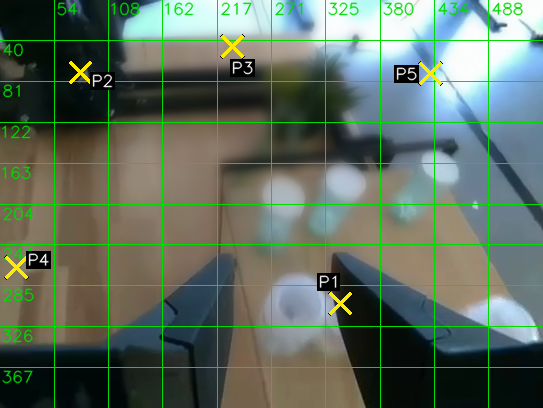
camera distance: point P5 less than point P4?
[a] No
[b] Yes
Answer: [a] No
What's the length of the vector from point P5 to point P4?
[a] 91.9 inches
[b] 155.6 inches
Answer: [a] 91.9 inches
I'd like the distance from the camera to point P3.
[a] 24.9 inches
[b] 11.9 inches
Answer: [a] 24.9 inches
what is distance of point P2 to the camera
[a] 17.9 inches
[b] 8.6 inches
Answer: [a] 17.9 inches
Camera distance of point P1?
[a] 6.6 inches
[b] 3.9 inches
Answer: [b] 3.9 inches
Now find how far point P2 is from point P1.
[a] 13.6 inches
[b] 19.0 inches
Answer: [b] 19.0 inches
